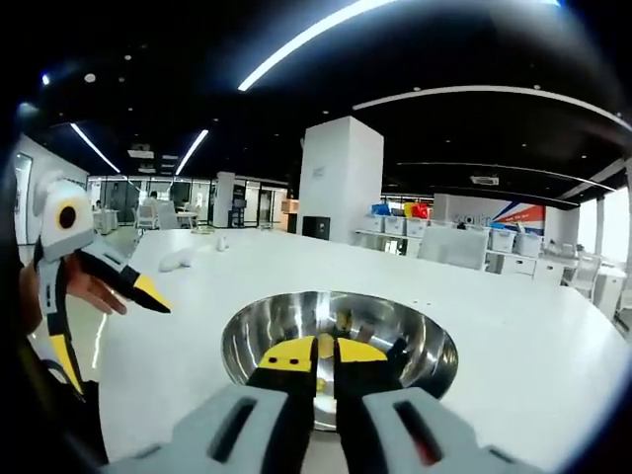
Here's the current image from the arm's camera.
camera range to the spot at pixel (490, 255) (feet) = 5.4
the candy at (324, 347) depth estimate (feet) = 0.4
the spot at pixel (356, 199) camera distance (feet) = 9.9
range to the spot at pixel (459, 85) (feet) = 5.5
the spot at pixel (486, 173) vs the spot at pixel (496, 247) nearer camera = spot at pixel (496, 247)
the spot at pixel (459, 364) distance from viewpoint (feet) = 0.7
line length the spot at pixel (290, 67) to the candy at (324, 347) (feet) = 9.4
